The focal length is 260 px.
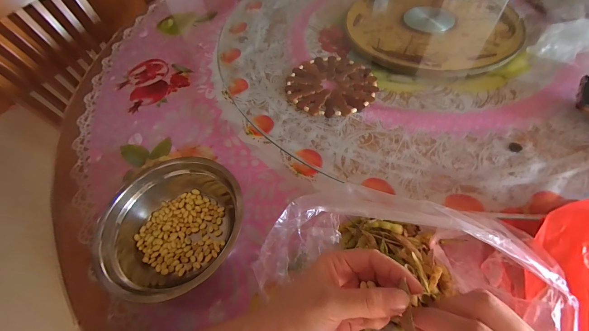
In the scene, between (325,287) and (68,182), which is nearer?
(325,287)

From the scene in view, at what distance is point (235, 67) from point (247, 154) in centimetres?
21.0

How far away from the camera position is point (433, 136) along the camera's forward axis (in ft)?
1.27

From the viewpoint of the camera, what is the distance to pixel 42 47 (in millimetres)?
810

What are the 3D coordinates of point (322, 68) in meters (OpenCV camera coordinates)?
(0.052, -0.182, 0.484)

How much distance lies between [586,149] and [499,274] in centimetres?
24.9

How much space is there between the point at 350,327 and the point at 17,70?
1090 mm

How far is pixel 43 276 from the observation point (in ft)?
0.87

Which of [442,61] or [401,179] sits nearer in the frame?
[401,179]

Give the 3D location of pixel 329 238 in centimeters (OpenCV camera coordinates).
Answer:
(3.9, 8.2, 28.7)

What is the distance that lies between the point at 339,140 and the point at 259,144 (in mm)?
125

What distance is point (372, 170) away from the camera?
1.187ft

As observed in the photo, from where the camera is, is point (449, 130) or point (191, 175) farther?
point (449, 130)

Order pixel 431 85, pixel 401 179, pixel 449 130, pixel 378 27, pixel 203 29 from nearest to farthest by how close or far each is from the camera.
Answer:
pixel 401 179 → pixel 449 130 → pixel 431 85 → pixel 378 27 → pixel 203 29

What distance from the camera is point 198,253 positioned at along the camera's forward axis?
12.53 inches

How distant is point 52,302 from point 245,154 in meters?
0.28

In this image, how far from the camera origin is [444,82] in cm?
43.2

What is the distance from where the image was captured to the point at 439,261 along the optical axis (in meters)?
0.27

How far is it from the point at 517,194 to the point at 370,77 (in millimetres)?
278

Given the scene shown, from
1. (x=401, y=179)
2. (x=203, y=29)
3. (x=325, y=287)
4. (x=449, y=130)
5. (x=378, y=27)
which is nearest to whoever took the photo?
(x=325, y=287)

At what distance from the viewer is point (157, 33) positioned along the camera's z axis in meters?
0.62

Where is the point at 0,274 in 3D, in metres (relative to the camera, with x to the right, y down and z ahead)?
(-0.245, 0.091, 0.214)

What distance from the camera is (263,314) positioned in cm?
20.4
